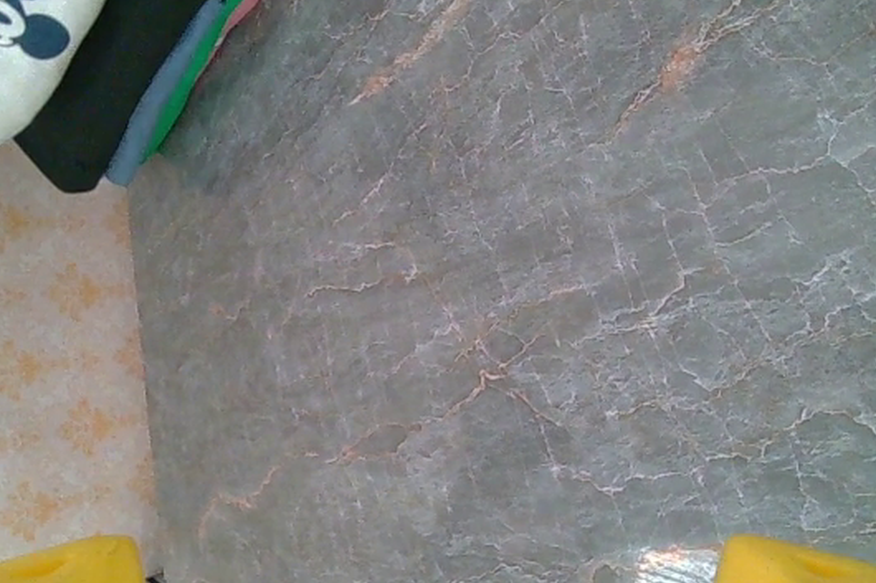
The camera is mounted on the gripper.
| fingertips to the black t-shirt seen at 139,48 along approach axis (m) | 0.35 |
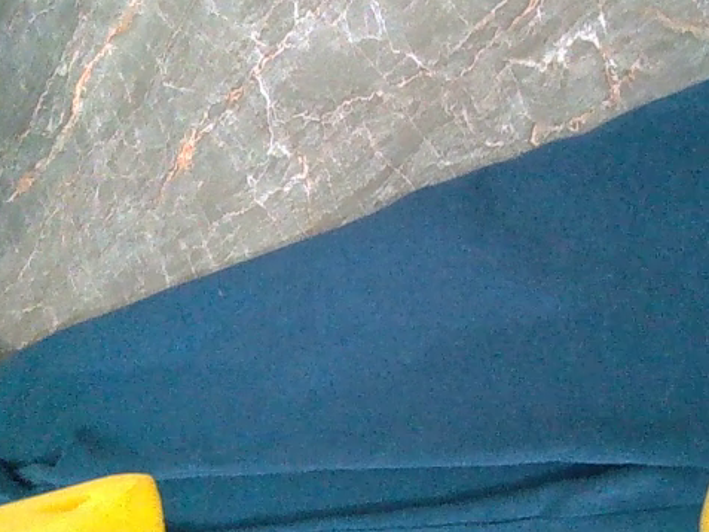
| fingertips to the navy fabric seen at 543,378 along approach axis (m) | 0.10 |
